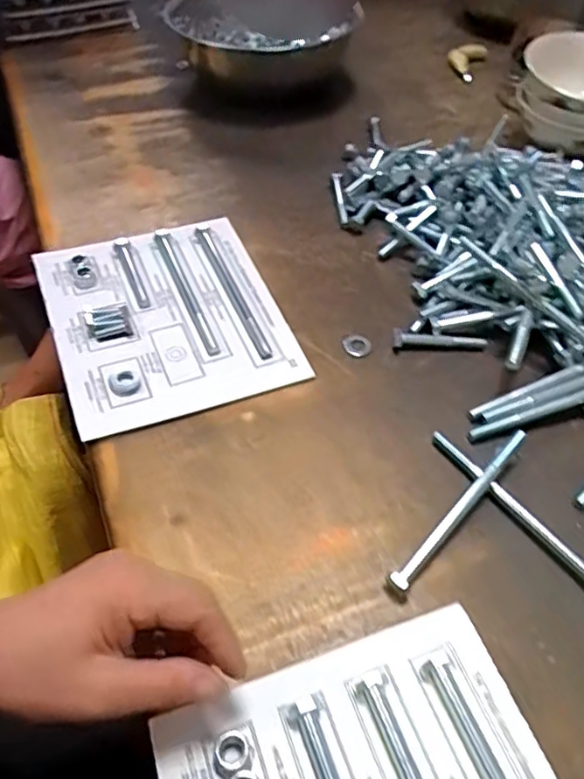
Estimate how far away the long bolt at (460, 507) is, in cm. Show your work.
Endpoints: (521, 430), (393, 590)
Physical span ≈ 14.1 cm
Apparent span = sqrt((521 - 393)^2 + (590 - 430)^2) = 205 px
Focal length ≈ 610 px
Distance = focal length * physical span / apparent span = 610 * 14.1 / 205 = 42.0 cm
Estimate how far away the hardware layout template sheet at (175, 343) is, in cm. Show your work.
Endpoints: (58, 359), (274, 299)
Physical span ≈ 19.7 cm
Apparent span = sqrt((274 - 58)^2 + (359 - 299)^2) = 224 px
Distance = focal length * physical span / apparent span = 610 * 19.7 / 224 = 53.6 cm
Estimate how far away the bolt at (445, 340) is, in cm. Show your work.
Endpoints: (393, 339), (486, 340)
Physical span ≈ 8.0 cm
Apparent span = sqrt((486 - 393)^2 + (340 - 339)^2) = 93 px
Distance = focal length * physical span / apparent span = 610 * 8.0 / 93 = 52.5 cm
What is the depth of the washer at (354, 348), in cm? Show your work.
Endpoints: (342, 346), (371, 346)
Physical span ≈ 2.5 cm
Apparent span = 371 - 342 = 29 px
Distance = focal length * physical span / apparent span = 610 * 2.5 / 29 = 52.6 cm
